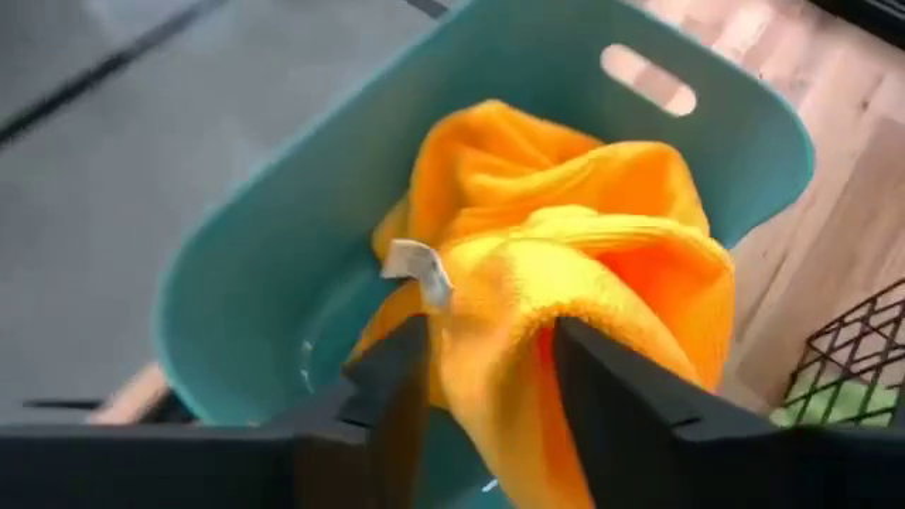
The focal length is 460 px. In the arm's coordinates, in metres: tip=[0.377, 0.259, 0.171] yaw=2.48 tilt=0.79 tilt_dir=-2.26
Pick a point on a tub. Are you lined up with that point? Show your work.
Tub: pixel (269, 269)
Going straight down, the gripper lands at: (498, 338)
Error right in the image ≈ -0.096 m
Error up in the image ≈ 0.057 m
Image right, in the arm's axes = (cos(yaw), sin(yaw)) = (cos(2.48), sin(2.48)) = (-0.789, 0.614)
Image up, in the arm's axes = (-sin(yaw), cos(yaw)) = (-0.614, -0.789)
Move = error right · image right + error up · image up = -0.096 · (-0.789, 0.614) + 0.057 · (-0.614, -0.789) = (0.041, -0.104) m
Target = tip + move = (0.377, 0.259) + (0.041, -0.104) = (0.418, 0.155) m
Distance to move = √(0.041² + (-0.104)²) = 0.112 m
Lined up (within 0.02 m)? 0.112 ≥ 0.02, so no
